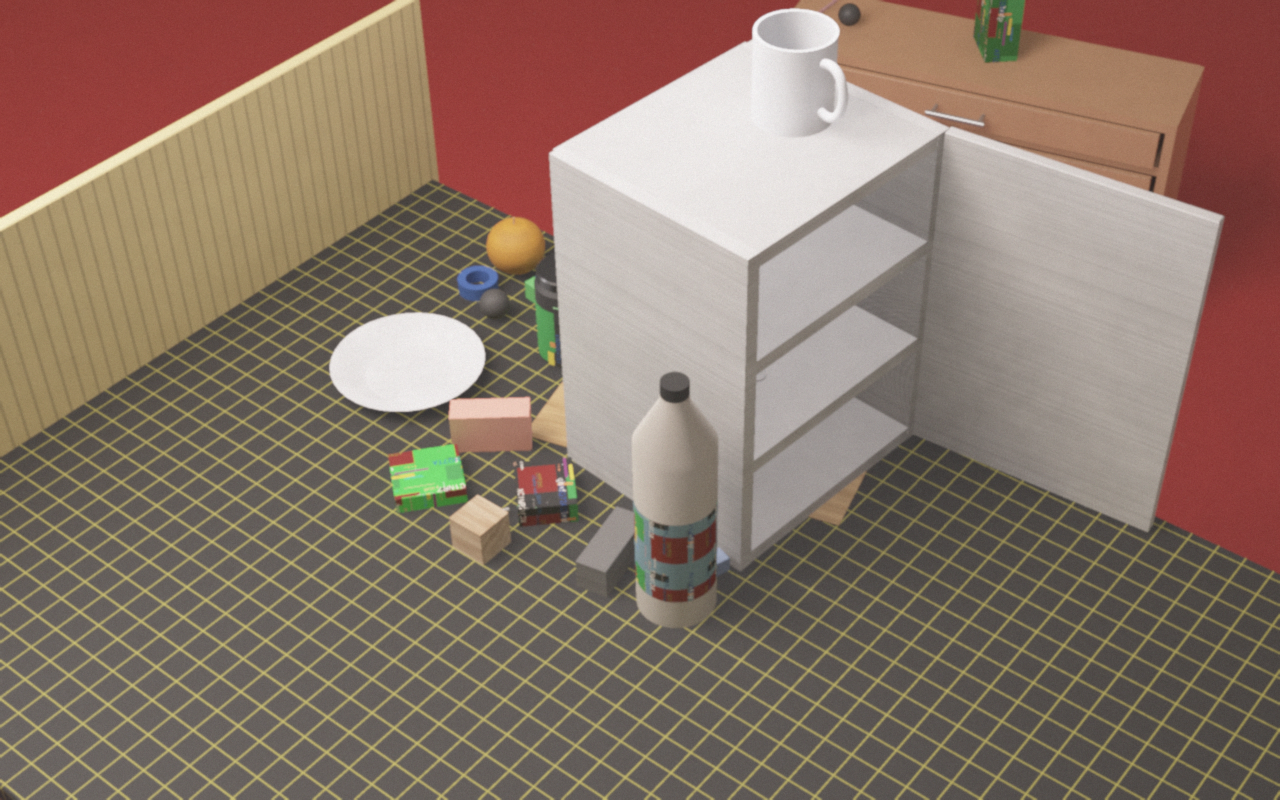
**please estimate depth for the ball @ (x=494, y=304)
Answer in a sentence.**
I'd estimate 2.34 m.

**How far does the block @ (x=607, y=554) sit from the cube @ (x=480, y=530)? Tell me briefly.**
Roughly 0.15 m in a straight line.

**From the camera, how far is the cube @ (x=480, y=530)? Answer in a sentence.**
The depth is 2.00 m.

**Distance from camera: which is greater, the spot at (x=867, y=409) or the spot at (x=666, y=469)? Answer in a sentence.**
The spot at (x=867, y=409) is more distant.

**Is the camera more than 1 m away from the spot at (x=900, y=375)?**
yes

